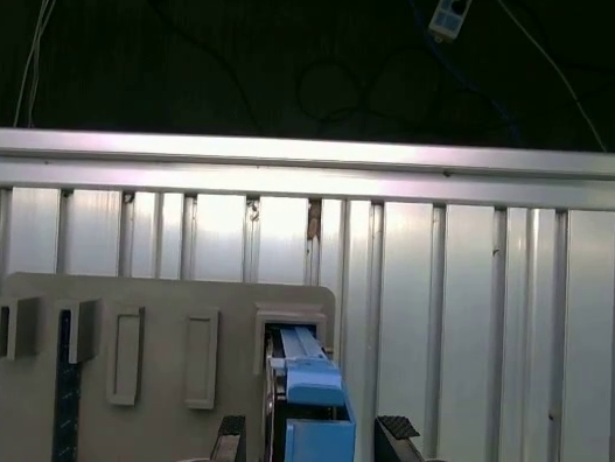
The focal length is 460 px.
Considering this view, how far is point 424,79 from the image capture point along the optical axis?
117.9cm

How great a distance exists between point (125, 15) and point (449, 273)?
3.774 ft

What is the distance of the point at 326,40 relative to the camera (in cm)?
116.6

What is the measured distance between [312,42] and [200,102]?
0.312 metres

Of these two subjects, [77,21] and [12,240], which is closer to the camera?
[12,240]

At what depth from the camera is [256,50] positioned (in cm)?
115.4

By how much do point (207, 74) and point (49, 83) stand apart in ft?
1.288

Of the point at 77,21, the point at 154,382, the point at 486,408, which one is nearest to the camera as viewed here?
the point at 154,382

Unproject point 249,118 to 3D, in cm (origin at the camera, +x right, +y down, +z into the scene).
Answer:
(-14.4, -27.4, 114.1)

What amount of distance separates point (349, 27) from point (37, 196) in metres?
1.042

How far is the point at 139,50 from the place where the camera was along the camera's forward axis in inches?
44.87

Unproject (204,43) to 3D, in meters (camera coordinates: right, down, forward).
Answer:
(-0.254, -0.461, 1.148)

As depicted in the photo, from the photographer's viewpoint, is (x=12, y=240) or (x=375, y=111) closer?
(x=12, y=240)

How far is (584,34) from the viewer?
4.017ft

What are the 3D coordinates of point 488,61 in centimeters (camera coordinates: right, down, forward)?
(44.9, -42.2, 119.6)

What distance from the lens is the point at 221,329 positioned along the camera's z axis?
0.278 m

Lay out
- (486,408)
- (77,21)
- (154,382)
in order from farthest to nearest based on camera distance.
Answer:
(77,21)
(486,408)
(154,382)

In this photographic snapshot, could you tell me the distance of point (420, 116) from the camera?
1.174m

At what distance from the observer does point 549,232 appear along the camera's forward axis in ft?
1.010

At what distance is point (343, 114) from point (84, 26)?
0.681 m

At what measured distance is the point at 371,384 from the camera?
0.958 ft

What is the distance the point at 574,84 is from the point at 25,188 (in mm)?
1302
